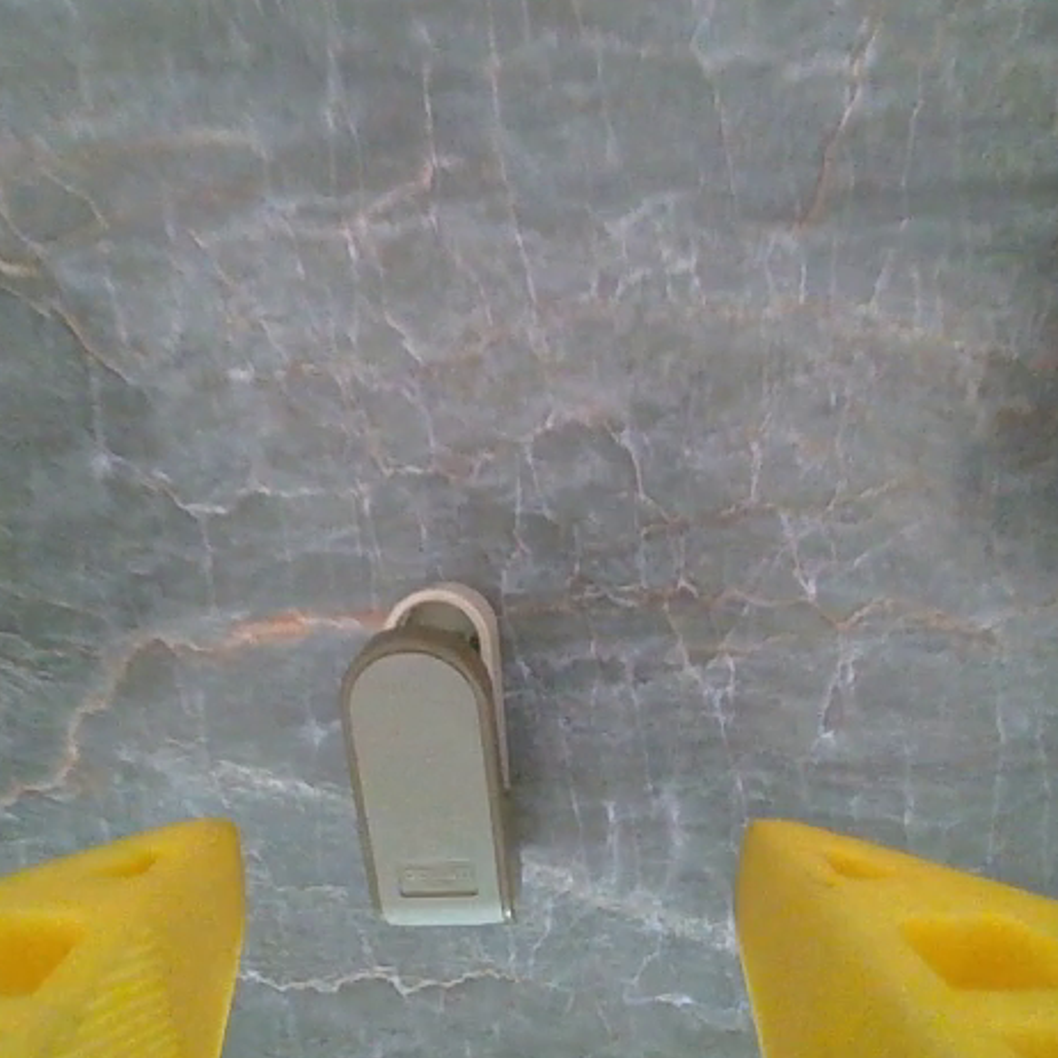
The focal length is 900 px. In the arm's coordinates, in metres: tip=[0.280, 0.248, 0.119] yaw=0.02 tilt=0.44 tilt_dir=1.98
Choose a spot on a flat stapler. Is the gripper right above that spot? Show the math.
Flat stapler: at (429, 775)
Spot straight below the gripper: (574, 669)
Offset right in the picture: about -0.023 m
Offset up in the picture: about -0.014 m
Picture right, in the arm's axes = (cos(yaw), sin(yaw)) = (cos(0.02), sin(0.02)) = (1.000, 0.020)
Picture up, in the arm's axes = (-sin(yaw), cos(yaw)) = (-0.020, 1.000)
Move = offset right * picture right + offset up * picture up = -0.023 * (1.000, 0.020) + (-0.014) * (-0.020, 1.000) = (-0.023, -0.014) m
Goal = tip + move = (0.280, 0.248) + (-0.023, -0.014) = (0.257, 0.234) m
Distance to move = sqrt((-0.023)^2 + (-0.014)^2) = 0.027 m
Lined up (within 0.02 m)? 0.027 >= 0.02, so no
